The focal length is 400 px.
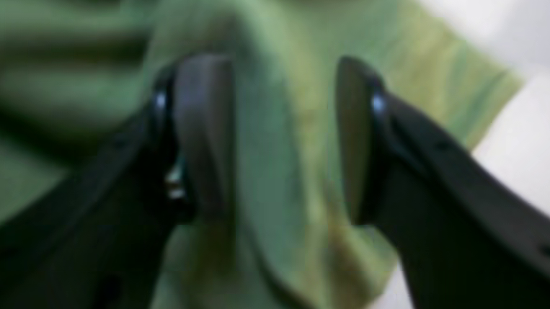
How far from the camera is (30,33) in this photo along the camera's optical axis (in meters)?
0.130

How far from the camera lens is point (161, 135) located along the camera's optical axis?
0.276 feet

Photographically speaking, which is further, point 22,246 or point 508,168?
point 508,168

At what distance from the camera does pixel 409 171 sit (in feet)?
0.252

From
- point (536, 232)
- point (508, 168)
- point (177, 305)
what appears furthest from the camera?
point (508, 168)

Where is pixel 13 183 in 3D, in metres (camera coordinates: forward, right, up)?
(0.140, -0.091, -0.010)

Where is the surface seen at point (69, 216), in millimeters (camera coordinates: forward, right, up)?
(63, -32, -9)

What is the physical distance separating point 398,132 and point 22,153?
5.06 inches

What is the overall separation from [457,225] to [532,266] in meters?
0.015

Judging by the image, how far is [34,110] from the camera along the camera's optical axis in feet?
0.445

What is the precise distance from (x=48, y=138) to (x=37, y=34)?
0.118 feet

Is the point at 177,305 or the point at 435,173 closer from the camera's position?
the point at 435,173

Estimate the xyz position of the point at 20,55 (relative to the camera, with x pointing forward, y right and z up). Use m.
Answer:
(0.131, -0.085, 0.033)

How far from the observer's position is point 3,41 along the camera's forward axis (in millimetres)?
128

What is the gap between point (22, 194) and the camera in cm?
14.0

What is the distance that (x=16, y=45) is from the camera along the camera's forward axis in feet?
0.424

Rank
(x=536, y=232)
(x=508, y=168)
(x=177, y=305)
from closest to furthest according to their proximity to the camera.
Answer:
1. (x=536, y=232)
2. (x=177, y=305)
3. (x=508, y=168)

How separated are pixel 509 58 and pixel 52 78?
22.7 cm

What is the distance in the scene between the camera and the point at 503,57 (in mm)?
216

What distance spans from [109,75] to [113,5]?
0.026 meters

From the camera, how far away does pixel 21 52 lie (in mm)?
131
